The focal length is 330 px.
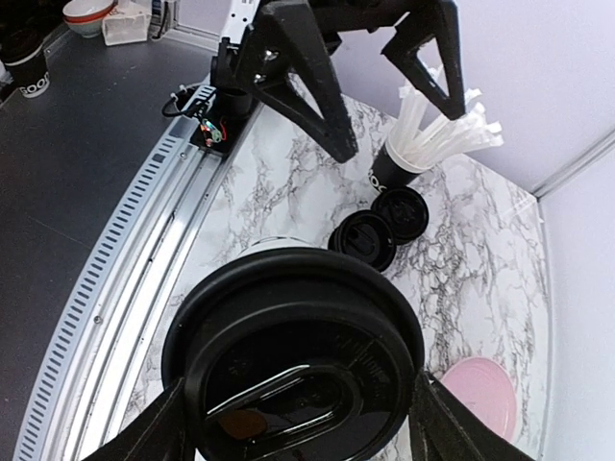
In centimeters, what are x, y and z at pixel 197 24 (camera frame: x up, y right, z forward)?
(45.9, -23.0, 62.5)

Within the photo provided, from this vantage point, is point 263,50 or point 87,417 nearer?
point 263,50

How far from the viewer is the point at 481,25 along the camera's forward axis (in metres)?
0.471

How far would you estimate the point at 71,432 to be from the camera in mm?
283

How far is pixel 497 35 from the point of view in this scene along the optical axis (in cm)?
47.4

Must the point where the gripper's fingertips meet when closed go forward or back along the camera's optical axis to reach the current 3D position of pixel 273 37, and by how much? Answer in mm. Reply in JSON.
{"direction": "forward", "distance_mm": 35}

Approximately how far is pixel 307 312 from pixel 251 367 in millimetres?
23

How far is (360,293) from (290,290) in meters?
0.022

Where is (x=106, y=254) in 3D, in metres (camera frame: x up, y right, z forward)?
(-0.036, -0.259, 0.392)

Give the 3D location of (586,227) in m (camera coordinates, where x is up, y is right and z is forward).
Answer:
(0.003, 0.652, 0.556)

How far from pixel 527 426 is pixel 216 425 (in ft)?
2.116

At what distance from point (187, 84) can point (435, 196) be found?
514 millimetres

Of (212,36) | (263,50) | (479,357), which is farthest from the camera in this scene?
(212,36)

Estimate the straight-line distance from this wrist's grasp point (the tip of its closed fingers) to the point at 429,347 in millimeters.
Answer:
434

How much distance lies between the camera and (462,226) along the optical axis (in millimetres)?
583

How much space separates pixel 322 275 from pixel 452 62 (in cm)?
16.7

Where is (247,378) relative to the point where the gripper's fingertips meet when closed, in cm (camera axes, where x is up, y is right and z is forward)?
(1.1, -1.5, -1.0)

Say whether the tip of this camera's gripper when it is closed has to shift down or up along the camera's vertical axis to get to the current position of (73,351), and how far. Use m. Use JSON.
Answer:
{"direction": "down", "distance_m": 0.101}

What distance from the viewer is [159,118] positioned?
1.667 ft

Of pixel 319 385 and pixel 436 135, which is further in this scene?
pixel 436 135

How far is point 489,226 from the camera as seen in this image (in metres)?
0.608

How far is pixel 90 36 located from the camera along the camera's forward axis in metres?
0.549

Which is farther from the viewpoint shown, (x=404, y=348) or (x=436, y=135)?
(x=436, y=135)

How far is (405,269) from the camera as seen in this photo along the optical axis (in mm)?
506

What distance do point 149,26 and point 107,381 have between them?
687 mm

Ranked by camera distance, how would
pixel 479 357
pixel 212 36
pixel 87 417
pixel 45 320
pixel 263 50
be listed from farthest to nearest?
pixel 212 36
pixel 479 357
pixel 45 320
pixel 87 417
pixel 263 50

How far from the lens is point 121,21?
521 mm
